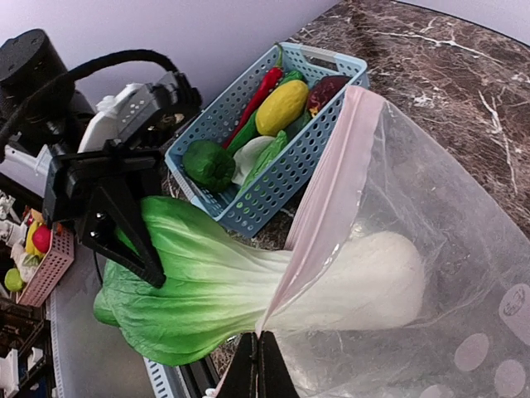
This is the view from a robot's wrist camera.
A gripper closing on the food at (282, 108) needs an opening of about 5.6 centimetres.
